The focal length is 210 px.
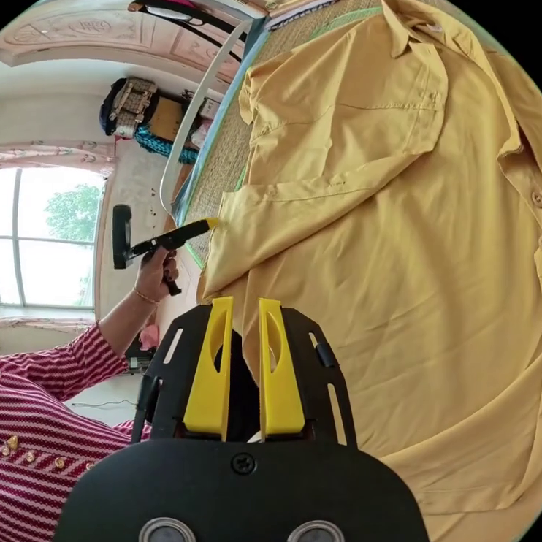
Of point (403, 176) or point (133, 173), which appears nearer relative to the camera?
point (403, 176)

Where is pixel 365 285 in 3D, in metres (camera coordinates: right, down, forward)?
(0.106, 0.014, 0.218)

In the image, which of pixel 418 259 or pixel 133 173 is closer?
pixel 418 259

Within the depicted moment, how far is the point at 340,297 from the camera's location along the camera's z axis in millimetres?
237

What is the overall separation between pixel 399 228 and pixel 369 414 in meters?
0.201

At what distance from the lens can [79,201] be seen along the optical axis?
202.5 cm

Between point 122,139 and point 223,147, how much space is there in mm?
2519

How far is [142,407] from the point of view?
0.052m

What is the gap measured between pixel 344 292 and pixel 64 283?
4080 mm

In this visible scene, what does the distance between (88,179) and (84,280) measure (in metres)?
1.674

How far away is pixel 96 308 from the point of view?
2626 mm

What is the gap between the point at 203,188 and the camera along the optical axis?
0.617 m

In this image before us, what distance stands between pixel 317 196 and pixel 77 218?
134.99 inches

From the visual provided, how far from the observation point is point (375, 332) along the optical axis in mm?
199

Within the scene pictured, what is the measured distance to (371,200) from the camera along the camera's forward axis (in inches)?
9.03

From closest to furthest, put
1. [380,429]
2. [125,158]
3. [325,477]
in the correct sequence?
[325,477] → [380,429] → [125,158]

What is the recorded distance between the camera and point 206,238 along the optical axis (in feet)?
1.748

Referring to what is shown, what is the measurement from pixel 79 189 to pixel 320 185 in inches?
129.32

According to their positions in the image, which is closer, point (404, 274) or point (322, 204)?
point (404, 274)

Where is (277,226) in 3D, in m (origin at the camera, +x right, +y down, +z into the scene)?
(0.012, -0.071, 0.325)

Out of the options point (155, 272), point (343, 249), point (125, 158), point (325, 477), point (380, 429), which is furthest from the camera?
point (125, 158)

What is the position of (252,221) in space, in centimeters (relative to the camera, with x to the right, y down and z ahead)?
(-3.1, -8.6, 35.3)

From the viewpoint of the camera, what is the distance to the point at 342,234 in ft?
0.818
